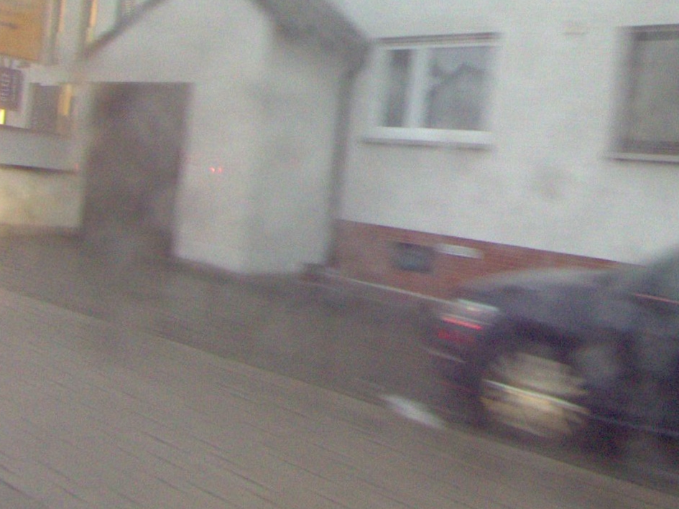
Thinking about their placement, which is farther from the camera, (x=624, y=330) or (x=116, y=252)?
(x=116, y=252)

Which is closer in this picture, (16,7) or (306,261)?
(306,261)

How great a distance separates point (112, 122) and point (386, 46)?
4422 mm

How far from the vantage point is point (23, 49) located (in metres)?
11.2

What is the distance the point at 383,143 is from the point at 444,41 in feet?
4.91

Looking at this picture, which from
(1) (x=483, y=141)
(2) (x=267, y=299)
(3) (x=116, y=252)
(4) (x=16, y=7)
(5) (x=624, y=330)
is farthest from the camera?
(4) (x=16, y=7)

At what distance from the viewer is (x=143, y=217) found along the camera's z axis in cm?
1056

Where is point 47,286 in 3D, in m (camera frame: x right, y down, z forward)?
(-2.80, 0.28, 7.59)

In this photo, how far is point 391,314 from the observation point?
8.33 metres

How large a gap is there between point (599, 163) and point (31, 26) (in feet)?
28.3

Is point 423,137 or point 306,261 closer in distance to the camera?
point 423,137

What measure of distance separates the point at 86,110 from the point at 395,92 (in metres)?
4.85

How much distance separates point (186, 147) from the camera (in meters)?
9.66

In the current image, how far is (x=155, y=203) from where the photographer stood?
34.3ft

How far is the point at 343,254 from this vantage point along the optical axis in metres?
9.68

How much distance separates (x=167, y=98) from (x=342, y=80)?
2448 mm

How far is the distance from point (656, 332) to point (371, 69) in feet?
21.3

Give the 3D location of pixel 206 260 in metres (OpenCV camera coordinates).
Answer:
(-1.61, 0.05, 9.35)

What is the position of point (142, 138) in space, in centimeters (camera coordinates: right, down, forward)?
(-273, -161, 1061)

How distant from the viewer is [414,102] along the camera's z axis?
8.96m

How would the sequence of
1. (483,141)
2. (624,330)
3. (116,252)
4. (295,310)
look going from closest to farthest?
(624,330), (483,141), (295,310), (116,252)

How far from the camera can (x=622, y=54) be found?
6922 millimetres

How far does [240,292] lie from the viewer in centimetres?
876
